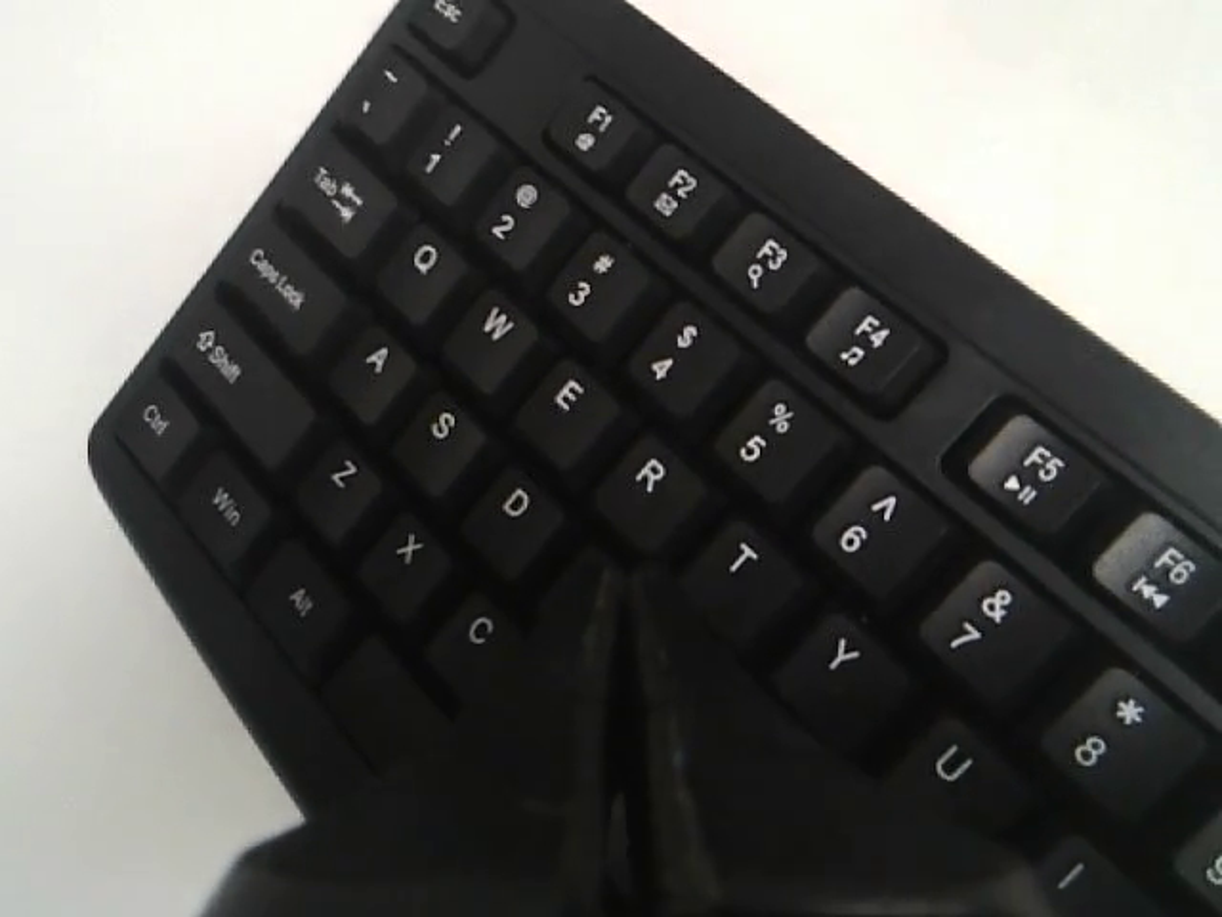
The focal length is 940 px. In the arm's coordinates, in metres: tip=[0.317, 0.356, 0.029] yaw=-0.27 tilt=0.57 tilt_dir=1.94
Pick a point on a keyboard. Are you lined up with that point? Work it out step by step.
Keyboard: pixel (554, 310)
Spot straight below the gripper: (673, 658)
Offset right in the image ≈ -0.022 m
Offset up in the image ≈ 0.055 m
Image right, in the arm's axes = (cos(yaw), sin(yaw)) = (cos(-0.27), sin(-0.27)) = (0.964, -0.267)
Image up, in the arm's axes = (-sin(yaw), cos(yaw)) = (0.267, 0.964)
Move = offset right × image right + offset up × image up = -0.022 × (0.964, -0.267) + 0.055 × (0.267, 0.964) = (-0.007, 0.059) m
Goal = tip + move = (0.317, 0.356) + (-0.007, 0.059) = (0.310, 0.415) m
Length of the move = √((-0.007)² + 0.059²) = 0.059 m
Lined up (within 0.02 m)? 0.059 ≥ 0.02, so no
